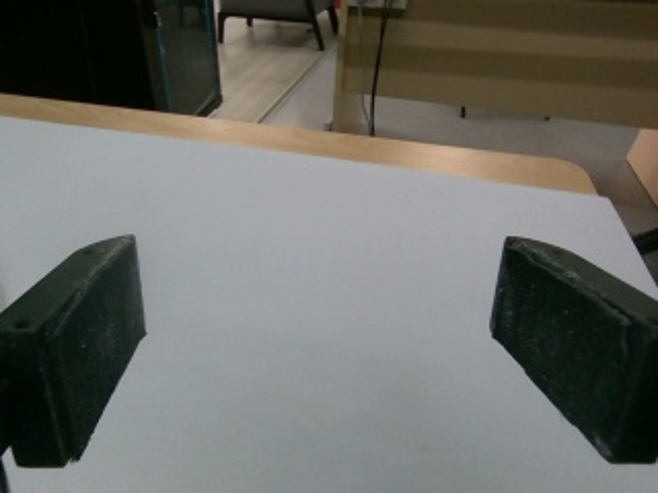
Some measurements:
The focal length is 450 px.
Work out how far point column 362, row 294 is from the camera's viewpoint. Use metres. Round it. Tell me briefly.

The depth of point column 362, row 294 is 0.25 m.

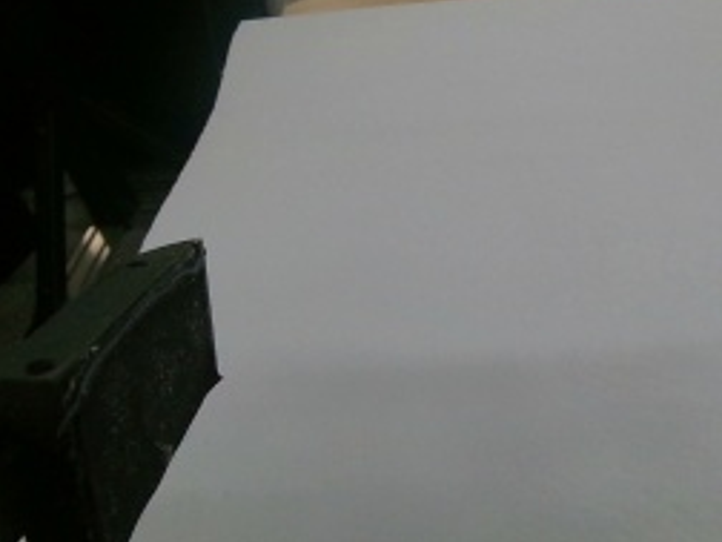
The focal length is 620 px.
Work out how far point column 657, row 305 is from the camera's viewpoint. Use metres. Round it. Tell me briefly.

The depth of point column 657, row 305 is 0.17 m.

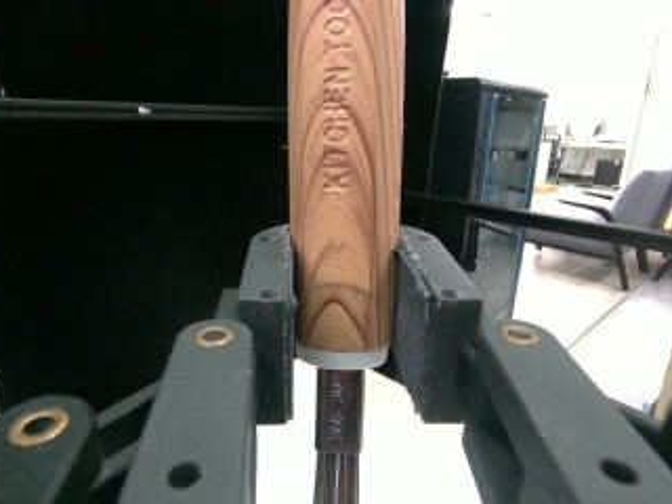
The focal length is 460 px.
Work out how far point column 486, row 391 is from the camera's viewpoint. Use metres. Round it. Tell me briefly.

The depth of point column 486, row 391 is 0.07 m.

